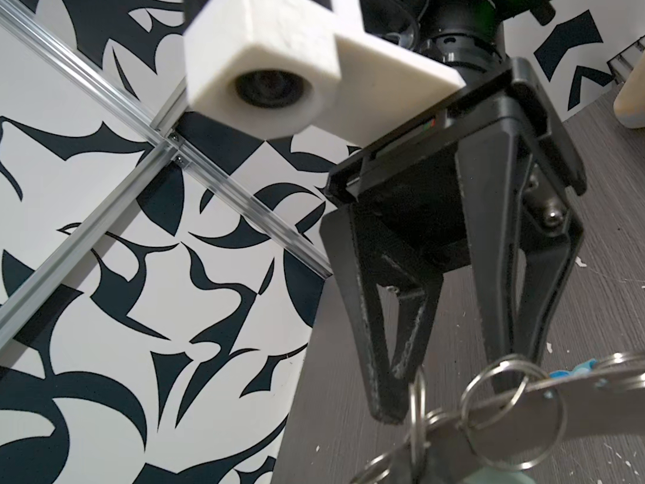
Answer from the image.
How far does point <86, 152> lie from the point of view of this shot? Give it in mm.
778 millimetres.

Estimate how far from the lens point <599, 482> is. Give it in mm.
281 millimetres.

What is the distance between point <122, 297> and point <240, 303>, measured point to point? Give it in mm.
199 millimetres.

